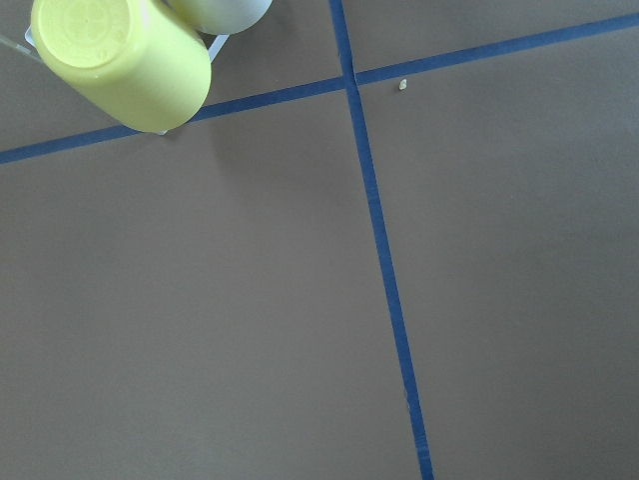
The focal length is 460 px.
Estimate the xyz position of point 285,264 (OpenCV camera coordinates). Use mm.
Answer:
(-28, 17, 373)

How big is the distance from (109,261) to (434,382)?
0.281m

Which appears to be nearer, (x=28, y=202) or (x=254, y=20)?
(x=254, y=20)

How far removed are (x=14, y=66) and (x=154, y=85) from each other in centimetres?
21.9

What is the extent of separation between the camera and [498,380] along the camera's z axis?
0.370 meters

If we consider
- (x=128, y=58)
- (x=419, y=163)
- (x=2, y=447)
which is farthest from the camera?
(x=2, y=447)

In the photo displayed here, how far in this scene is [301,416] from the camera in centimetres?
37.9

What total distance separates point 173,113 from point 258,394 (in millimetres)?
230

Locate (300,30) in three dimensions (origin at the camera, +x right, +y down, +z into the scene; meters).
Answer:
(-0.016, -0.165, 0.362)

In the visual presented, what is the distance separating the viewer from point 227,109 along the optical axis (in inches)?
14.49

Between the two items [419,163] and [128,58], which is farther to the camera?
[419,163]

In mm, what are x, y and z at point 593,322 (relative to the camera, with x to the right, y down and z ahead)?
(215, 63, 364)

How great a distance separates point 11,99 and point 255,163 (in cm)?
20.5

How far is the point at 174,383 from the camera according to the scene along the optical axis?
0.382 meters

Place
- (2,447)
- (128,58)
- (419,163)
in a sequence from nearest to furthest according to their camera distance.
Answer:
1. (128,58)
2. (419,163)
3. (2,447)

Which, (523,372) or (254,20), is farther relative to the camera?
(523,372)

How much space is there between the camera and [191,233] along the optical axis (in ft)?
1.229

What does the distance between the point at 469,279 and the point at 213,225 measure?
0.209 metres

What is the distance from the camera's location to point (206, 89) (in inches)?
11.27

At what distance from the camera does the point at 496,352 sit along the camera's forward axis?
1.211 feet

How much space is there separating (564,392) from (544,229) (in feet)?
0.429

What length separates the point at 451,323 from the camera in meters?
0.370

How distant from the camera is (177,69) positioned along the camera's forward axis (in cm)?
24.7
